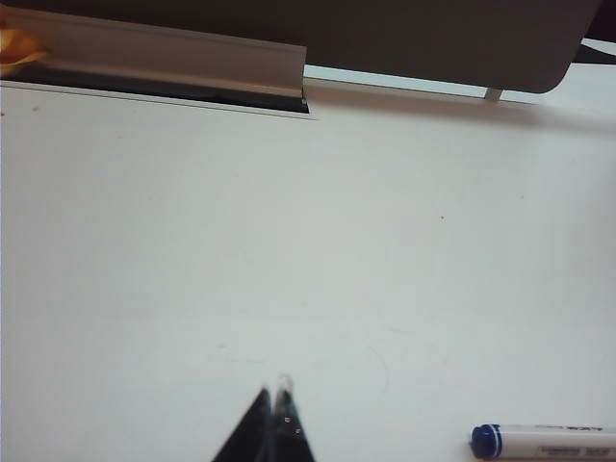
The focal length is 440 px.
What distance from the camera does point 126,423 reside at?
0.207 meters

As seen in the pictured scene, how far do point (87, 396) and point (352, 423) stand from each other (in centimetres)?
13.2

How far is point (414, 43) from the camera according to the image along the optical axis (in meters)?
0.636

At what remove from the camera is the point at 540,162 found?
0.538 m

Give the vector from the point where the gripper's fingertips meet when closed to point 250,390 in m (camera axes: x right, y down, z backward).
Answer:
(-0.025, 0.045, -0.135)

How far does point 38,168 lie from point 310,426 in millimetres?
309

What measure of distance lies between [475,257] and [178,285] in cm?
23.3

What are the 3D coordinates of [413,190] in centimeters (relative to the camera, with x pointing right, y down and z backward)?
(9.6, -4.2, -43.4)

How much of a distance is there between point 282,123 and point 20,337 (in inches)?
13.95

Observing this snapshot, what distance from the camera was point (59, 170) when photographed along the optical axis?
36.6 centimetres

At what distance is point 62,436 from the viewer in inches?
7.76

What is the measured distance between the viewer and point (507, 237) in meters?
0.391

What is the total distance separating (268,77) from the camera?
1.980 ft

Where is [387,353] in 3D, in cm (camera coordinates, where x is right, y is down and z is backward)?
(4.3, 7.3, -26.4)

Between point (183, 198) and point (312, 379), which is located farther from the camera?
point (183, 198)

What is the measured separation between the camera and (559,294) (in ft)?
1.107

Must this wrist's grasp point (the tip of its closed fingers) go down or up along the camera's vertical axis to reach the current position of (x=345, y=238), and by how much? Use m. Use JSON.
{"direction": "up", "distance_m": 0.033}

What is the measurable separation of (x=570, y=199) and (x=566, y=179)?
52mm

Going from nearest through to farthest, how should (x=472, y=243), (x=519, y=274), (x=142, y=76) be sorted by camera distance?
(x=519, y=274), (x=472, y=243), (x=142, y=76)

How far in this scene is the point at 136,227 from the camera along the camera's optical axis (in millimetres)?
323

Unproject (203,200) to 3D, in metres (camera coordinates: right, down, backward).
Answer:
(-0.094, -0.026, -0.364)

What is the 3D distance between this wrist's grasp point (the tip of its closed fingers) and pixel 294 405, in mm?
142

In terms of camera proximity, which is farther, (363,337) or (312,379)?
(363,337)

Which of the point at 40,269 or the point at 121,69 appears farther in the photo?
the point at 121,69

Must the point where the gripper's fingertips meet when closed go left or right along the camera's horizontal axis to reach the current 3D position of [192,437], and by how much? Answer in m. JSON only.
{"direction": "left", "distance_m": 0.049}

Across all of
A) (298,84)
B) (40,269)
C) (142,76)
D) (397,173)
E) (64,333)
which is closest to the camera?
(64,333)

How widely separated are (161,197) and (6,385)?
0.589 ft
